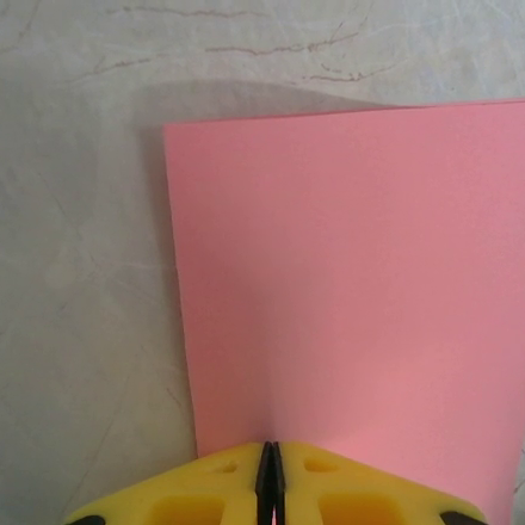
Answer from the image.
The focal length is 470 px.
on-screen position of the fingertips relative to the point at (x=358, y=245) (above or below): below
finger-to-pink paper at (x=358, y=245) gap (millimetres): 47
